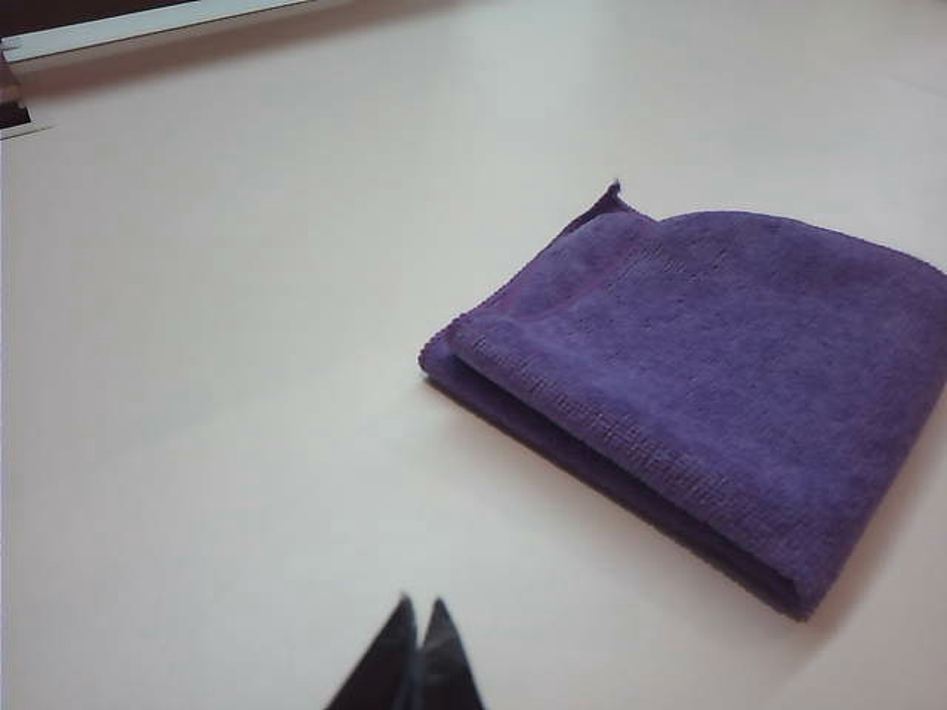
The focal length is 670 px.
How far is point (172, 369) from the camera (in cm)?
27.6
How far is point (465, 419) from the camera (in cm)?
25.0
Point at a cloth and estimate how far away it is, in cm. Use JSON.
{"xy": [710, 372], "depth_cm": 24.0}
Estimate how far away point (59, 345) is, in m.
0.289
